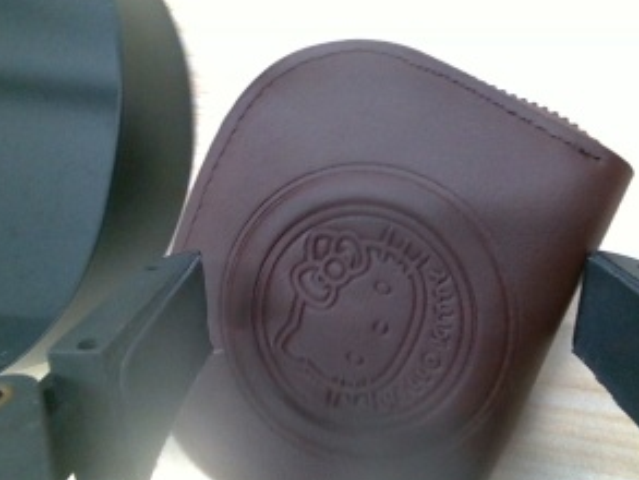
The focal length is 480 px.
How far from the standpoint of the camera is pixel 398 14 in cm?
12.3

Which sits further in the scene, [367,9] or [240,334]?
[367,9]

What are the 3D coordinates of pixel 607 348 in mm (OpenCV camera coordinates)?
(49, 18, 77)

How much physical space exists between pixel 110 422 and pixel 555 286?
0.076m

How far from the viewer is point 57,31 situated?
0.148 metres

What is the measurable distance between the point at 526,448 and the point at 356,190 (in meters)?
0.080

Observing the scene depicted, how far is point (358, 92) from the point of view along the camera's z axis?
0.323 feet

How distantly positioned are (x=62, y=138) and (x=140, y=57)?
0.050 meters

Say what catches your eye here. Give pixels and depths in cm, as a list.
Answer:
- pouch (378, 302): 9.7 cm

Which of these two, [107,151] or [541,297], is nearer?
[541,297]

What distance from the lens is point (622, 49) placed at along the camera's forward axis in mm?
108

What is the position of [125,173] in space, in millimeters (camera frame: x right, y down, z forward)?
(-46, -16, 117)

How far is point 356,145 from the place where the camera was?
9.8 centimetres

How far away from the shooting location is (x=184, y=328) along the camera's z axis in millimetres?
84

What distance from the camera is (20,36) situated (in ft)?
0.499

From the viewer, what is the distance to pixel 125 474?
6.8 centimetres

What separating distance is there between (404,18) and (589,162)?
0.062 m

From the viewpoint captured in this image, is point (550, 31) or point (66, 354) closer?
point (66, 354)
